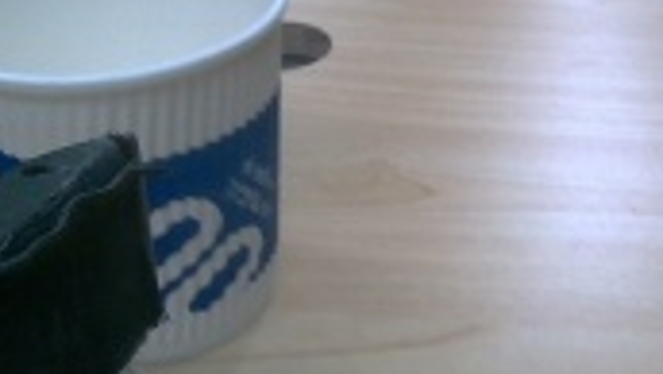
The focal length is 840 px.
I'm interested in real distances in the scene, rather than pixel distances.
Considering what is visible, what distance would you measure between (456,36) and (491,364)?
0.650 feet

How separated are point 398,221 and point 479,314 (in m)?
0.048

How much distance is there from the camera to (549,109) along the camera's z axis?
32.6cm

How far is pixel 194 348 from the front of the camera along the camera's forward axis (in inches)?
9.29

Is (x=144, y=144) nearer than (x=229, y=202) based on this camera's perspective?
Yes

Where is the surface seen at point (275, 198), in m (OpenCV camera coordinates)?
(-0.014, 0.003, 0.234)

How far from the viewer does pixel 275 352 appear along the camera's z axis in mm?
236

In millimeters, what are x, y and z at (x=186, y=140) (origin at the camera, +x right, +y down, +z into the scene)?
(-30, -10, 192)

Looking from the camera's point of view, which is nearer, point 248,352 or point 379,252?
point 248,352

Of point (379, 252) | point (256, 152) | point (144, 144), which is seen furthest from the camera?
point (379, 252)

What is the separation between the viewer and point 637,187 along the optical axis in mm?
282

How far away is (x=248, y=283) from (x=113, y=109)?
0.071 m

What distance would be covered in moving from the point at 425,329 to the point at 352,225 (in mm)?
52

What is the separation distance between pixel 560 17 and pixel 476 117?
0.106m

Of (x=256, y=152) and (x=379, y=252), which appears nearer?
(x=256, y=152)

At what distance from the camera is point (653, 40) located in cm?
37.2

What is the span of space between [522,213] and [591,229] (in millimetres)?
24

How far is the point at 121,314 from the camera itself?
0.089 m

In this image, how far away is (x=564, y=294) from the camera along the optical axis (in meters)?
0.243

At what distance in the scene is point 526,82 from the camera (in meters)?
0.345

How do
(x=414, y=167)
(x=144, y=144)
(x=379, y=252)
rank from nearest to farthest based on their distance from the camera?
(x=144, y=144), (x=379, y=252), (x=414, y=167)

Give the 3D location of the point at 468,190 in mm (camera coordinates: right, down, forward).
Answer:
(48, 1, 288)

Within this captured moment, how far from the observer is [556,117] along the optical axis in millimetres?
323
